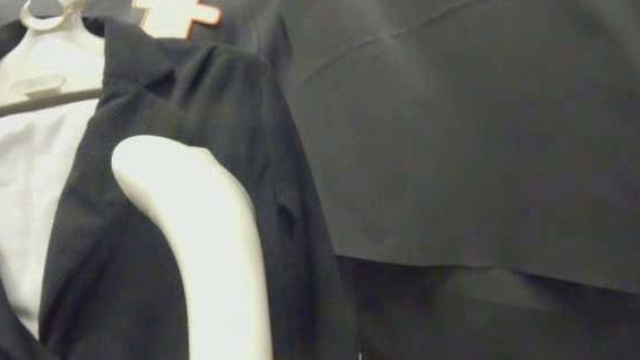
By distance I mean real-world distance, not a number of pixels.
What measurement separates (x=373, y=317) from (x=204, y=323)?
569 mm

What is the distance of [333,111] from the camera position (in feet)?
2.20

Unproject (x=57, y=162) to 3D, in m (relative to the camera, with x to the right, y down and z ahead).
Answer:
(-0.187, -0.023, 0.215)

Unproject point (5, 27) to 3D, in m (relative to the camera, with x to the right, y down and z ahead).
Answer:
(-0.285, -0.199, 0.225)

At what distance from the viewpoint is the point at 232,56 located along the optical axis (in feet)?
1.03

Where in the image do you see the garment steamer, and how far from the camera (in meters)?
(217, 326), 0.108 meters

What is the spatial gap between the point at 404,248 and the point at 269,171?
289 millimetres

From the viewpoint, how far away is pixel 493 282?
0.40 m

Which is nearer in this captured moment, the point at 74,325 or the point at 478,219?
the point at 74,325

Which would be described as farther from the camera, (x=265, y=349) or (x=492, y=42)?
(x=492, y=42)

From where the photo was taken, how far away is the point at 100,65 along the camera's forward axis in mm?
255

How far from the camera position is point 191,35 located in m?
0.79

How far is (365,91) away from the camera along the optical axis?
594 millimetres

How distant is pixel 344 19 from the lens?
628mm

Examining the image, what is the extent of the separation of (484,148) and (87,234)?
0.43m

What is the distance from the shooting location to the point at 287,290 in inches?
10.87

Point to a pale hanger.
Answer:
[44,71]

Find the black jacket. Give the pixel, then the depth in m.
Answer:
(140, 259), 0.224 m

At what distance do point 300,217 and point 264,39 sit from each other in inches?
30.04

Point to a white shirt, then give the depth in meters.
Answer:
[22,190], 0.202 meters

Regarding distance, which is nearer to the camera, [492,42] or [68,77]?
[68,77]
